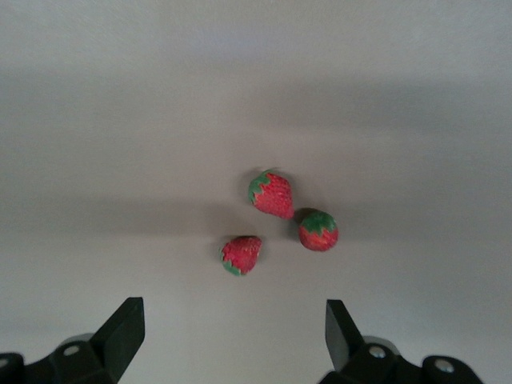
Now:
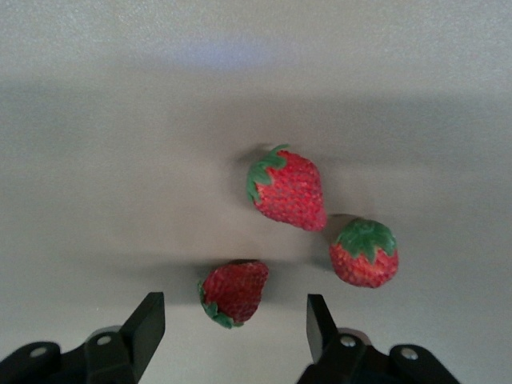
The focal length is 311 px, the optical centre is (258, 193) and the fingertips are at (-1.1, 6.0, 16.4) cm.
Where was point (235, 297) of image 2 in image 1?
[242, 258]
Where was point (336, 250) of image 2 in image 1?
[301, 229]
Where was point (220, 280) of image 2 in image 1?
[232, 248]
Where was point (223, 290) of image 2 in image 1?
[234, 254]
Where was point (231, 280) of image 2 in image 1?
[239, 248]
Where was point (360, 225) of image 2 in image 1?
[315, 215]
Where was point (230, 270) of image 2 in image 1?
[238, 242]
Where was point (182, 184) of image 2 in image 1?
[210, 190]
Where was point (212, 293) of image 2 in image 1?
[228, 255]
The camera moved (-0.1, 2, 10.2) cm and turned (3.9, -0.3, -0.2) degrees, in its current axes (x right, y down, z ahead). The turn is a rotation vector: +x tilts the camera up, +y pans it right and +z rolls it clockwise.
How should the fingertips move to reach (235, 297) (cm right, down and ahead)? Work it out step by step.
Same point in image 1: (242, 258)
Lens distortion: small
With the camera's turn undone = (242, 258) rotated by (-3.9, 0.3, 0.2) degrees = (243, 280)
Shift in y = 280 − 297 = -17 px
Pixels from centre = 280 − 193 = 87 px
Depth = (focal length × move down − pixels from centre × move ahead) ÷ shift = (311 × 2 − 87 × 10.2) ÷ (-17) = (622 − 887.4) ÷ (-17) = -265.4 ÷ (-17) = 15.6 cm
Right of the camera = (x − centre x) × depth ÷ focal length = (235 − 258) × 15.6 ÷ 311 = -1.2 cm
Down from the camera = (y − centre y) × depth ÷ focal length = (297 − 193) × 15.6 ÷ 311 = 5.2 cm
From the fingertips = (right, down, depth) − fingertips = (-1.2, 5.2, 15.6) − (-1.1, 6.0, 16.4) = (-0.1, -0.8, -0.8) cm
Is that point where the fingertips would close? yes
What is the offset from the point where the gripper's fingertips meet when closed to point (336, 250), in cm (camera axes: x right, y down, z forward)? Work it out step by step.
Same point in image 1: (301, 229)
Lens distortion: small
With the camera's turn undone = (301, 229) rotated by (-3.9, 0.3, 0.2) degrees = (303, 251)
Shift in x = 303 − 336 = -33 px
Pixels from centre = 303 − 258 = 45 px
Depth = (focal length × move right − pixels from centre × move ahead) ÷ shift = (311 × (-0.1) − 45 × 10.2) ÷ (-33) = (-31.1 − 459) ÷ (-33) = -490.1 ÷ (-33) = 14.9 cm
Right of the camera = (x − centre x) × depth ÷ focal length = (336 − 258) × 14.9 ÷ 311 = 3.7 cm
Down from the camera = (y − centre y) × depth ÷ focal length = (250 − 193) × 14.9 ÷ 311 = 2.7 cm
From the fingertips = (right, down, depth) − fingertips = (3.7, 2.7, 14.9) − (-1.1, 6.0, 16.4) = (4.8, -3.3, -1.5) cm
Is that point where the fingertips would close? no
